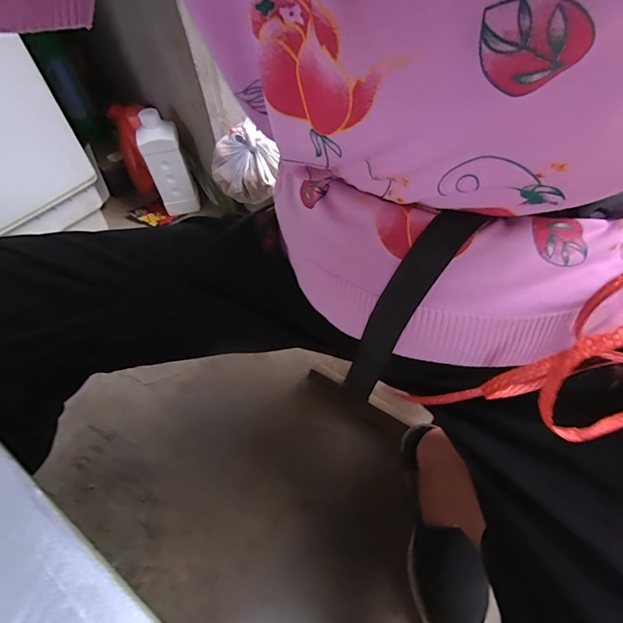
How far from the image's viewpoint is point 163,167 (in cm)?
74.6

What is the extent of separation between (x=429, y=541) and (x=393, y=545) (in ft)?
0.167

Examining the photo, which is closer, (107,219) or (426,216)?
(426,216)

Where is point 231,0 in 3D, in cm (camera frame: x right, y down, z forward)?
(-3.4, -13.3, 15.8)

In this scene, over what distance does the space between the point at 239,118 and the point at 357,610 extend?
2.581 ft

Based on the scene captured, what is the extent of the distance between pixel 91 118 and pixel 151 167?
169 mm

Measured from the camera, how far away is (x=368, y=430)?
554mm

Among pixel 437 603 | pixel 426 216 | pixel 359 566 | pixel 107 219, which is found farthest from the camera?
pixel 107 219

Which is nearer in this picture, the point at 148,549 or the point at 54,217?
the point at 148,549

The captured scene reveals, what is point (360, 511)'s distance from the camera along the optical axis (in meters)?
0.514

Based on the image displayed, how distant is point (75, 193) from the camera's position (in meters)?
0.707

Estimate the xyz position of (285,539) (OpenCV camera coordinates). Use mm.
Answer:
(-32, 293, 509)

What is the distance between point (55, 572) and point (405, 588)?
392mm

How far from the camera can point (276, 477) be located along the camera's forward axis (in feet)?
1.797

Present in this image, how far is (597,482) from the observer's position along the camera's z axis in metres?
0.226

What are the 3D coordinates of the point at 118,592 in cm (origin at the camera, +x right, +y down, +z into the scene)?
(-10.5, 15.4, 22.1)

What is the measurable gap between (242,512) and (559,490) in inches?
16.30

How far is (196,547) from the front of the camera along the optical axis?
50.9 centimetres

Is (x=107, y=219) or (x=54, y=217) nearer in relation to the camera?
(x=54, y=217)

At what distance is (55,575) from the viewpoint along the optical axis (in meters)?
0.226

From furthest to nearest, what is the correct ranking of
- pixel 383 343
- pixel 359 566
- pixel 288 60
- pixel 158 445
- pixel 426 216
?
1. pixel 158 445
2. pixel 359 566
3. pixel 383 343
4. pixel 426 216
5. pixel 288 60

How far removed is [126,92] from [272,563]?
2.919ft

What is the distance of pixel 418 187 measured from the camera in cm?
21.6
